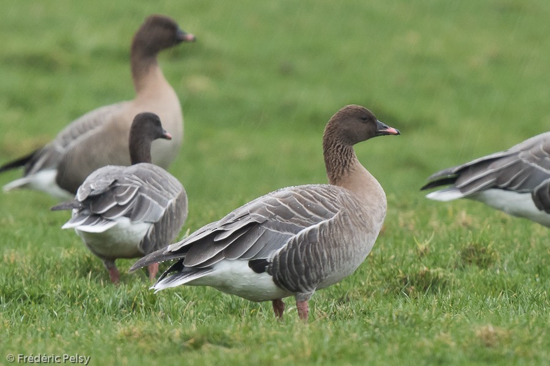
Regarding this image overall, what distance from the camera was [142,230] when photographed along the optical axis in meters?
13.6

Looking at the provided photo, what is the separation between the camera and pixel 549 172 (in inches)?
607

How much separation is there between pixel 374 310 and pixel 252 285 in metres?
0.87

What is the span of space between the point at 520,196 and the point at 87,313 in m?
5.53

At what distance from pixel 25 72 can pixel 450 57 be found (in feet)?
32.1

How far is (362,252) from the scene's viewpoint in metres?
11.6

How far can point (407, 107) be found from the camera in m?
32.7

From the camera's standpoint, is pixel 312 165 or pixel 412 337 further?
pixel 312 165

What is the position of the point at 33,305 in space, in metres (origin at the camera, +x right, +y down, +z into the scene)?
(-1.81, 0.92, 11.70)

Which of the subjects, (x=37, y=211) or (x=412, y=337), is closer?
(x=412, y=337)

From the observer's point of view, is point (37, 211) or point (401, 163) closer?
point (37, 211)

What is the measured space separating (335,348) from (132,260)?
22.3ft

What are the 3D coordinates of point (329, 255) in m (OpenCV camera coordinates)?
(0.38, 0.51, 11.09)

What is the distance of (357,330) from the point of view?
971 cm

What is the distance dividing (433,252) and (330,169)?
172 centimetres

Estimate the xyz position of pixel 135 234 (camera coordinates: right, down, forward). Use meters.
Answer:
(-1.21, 0.45, 13.55)

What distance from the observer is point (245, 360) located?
8.77 m

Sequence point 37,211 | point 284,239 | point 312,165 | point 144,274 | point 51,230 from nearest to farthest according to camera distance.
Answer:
point 284,239 → point 144,274 → point 51,230 → point 37,211 → point 312,165

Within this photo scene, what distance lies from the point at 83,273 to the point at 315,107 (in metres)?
17.9

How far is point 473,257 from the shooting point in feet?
46.0

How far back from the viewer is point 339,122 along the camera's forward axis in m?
13.2

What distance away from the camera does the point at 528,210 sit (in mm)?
15477

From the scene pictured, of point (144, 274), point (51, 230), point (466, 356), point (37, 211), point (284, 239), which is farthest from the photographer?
point (37, 211)
